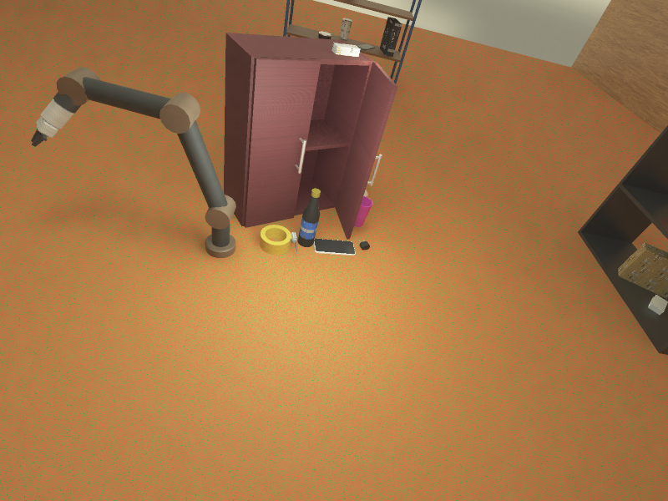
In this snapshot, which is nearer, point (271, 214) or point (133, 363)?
point (133, 363)

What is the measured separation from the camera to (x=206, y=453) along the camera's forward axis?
2.729ft

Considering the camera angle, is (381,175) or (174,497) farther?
(381,175)

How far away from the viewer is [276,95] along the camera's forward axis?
3.619ft

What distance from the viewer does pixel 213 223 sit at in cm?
116.7

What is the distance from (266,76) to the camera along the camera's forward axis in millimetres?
1048

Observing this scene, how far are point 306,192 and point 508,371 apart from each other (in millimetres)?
1018

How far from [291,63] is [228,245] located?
23.48 inches

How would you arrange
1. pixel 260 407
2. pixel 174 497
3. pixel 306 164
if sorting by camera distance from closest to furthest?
pixel 174 497, pixel 260 407, pixel 306 164

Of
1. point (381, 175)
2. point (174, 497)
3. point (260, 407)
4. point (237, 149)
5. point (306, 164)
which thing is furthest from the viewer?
point (381, 175)

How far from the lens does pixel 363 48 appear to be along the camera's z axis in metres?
2.560

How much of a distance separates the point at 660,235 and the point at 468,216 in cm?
118.8

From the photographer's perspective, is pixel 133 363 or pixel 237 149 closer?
pixel 133 363

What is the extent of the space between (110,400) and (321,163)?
1.125m

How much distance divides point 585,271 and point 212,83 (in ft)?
7.363

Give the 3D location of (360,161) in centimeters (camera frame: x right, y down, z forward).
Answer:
(9.3, -31.3, 132.5)

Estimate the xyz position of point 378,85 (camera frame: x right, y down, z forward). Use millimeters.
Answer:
(139, -515, 1174)

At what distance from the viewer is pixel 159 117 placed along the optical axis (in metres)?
0.977

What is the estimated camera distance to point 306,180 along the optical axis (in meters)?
1.684

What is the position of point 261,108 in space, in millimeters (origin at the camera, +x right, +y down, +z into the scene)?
(-212, -418, 1105)

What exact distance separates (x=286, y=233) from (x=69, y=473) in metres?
0.862

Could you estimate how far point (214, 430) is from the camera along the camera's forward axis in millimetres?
870

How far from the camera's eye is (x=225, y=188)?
146.2 cm
